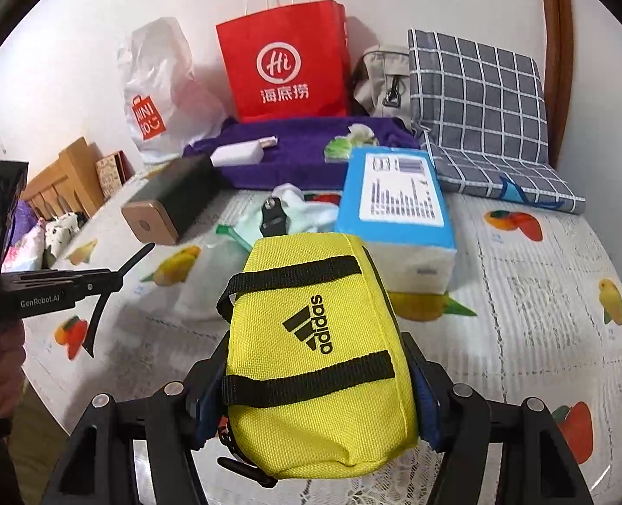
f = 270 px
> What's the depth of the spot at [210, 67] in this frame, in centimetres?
52 centimeters
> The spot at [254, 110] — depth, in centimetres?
49 centimeters
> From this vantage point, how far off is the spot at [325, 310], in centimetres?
10 centimeters
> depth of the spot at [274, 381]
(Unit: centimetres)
8 centimeters
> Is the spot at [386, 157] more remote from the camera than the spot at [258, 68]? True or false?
False
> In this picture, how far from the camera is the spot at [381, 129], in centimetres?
41 centimeters
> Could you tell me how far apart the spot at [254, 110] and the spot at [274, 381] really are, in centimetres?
54 centimeters
